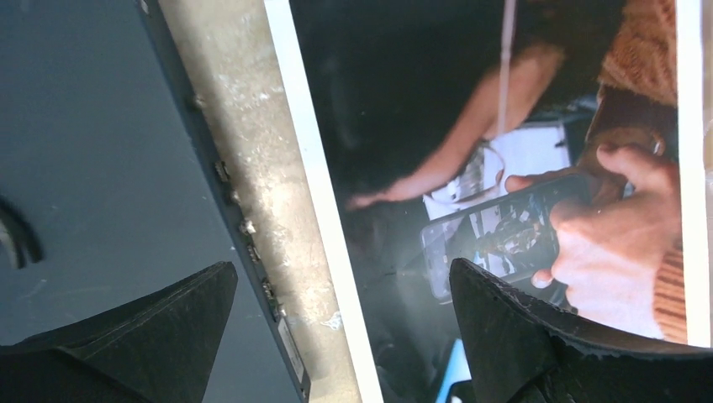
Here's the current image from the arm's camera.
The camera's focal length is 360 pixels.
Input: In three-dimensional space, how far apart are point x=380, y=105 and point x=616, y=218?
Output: Approx. 21 cm.
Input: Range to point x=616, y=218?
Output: Approx. 29 cm.
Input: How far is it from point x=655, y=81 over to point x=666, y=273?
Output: Approx. 16 cm.
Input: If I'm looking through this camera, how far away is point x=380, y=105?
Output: Approx. 26 cm.
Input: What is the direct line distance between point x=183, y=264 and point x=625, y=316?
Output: Approx. 35 cm.
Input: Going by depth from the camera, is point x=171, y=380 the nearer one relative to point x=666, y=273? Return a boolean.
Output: True
